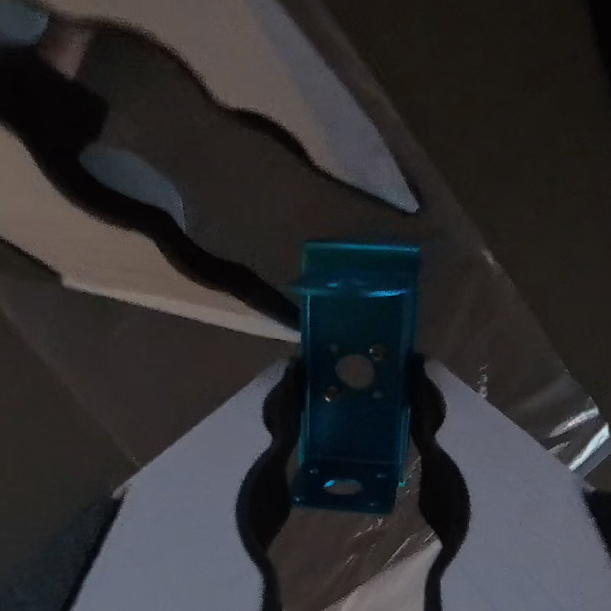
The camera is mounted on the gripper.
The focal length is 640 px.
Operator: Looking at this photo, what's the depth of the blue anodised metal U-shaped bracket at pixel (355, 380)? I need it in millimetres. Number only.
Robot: 137
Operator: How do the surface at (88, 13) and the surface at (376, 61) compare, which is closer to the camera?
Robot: surface at (88, 13)
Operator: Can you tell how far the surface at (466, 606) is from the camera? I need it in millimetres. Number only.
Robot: 69
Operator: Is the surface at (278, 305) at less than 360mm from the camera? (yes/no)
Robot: yes
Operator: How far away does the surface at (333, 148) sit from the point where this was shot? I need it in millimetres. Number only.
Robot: 146
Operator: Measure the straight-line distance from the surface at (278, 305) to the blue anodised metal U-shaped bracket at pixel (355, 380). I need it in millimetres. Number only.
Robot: 40
